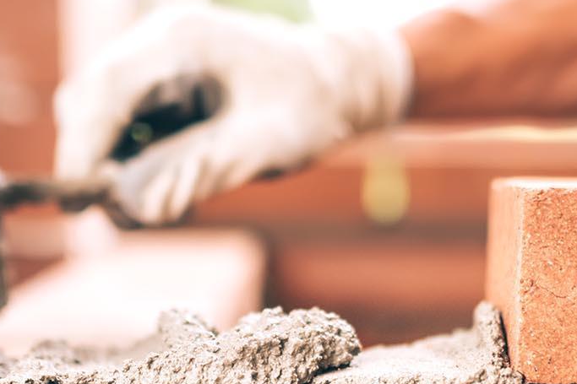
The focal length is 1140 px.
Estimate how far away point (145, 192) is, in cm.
49.8
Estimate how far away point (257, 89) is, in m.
0.525
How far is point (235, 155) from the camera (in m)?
0.512
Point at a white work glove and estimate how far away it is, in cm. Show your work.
Pixel: (243, 94)
Edges: (58, 136), (409, 64)
Apparent size = √((409 - 58)² + (136 - 64)²) = 358 px
Real size ≈ 16.2 cm
Distance = focal length × real size / apparent size = 1140 × 16.2 / 358 = 51.6 cm
